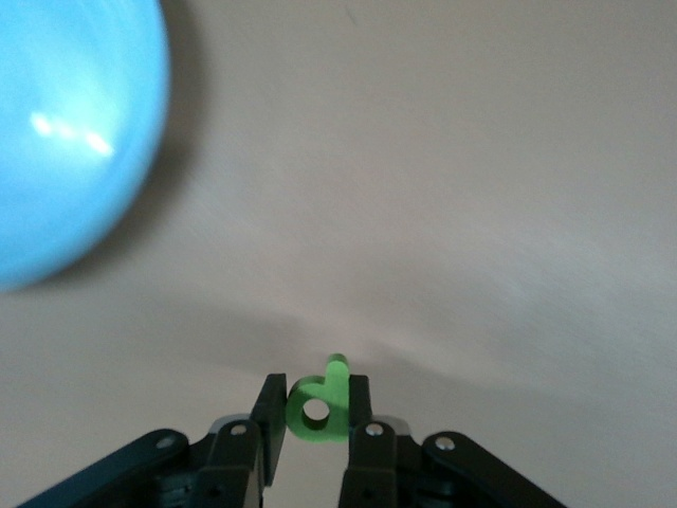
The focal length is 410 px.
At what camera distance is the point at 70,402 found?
0.686 feet

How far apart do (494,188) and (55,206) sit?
214 millimetres

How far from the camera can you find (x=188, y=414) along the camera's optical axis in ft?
0.69

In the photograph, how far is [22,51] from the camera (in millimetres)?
196

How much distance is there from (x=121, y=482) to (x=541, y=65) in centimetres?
23.3

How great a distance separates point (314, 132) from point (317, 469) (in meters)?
0.17

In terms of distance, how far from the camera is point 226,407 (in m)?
0.21

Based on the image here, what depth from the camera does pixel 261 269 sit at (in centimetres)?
20.5

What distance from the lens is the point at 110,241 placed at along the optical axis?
0.20 metres

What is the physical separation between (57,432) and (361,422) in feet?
0.59

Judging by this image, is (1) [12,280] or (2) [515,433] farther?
(2) [515,433]

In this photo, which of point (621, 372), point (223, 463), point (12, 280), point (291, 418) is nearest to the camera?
point (223, 463)

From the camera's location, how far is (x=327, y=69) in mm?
199

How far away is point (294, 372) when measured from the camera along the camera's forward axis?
207mm

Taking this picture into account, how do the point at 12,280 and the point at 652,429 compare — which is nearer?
the point at 12,280

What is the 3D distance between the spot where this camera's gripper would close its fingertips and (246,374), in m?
0.06

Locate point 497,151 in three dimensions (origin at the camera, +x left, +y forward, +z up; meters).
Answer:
(-0.077, 0.201, 0.052)

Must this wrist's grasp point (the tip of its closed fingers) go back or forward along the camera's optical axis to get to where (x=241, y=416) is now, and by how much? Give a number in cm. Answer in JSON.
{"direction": "back", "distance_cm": 3.1}

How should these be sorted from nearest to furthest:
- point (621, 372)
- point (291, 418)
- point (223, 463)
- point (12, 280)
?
point (223, 463) < point (291, 418) < point (12, 280) < point (621, 372)

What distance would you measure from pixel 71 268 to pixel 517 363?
23.0cm

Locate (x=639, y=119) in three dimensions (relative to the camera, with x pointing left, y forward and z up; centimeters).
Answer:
(-14.6, 19.9, 6.8)

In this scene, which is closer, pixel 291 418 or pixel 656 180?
pixel 291 418

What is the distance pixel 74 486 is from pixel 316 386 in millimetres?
77

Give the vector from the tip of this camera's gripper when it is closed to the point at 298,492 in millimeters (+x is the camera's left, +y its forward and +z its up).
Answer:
(12, 47, -59)

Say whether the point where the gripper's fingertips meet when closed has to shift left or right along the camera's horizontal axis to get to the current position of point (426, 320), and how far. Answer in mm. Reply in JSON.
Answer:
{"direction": "right", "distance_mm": 53}

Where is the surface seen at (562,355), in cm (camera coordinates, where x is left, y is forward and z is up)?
(-11.1, 20.6, -4.9)

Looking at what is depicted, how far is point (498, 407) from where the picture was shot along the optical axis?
0.21 metres
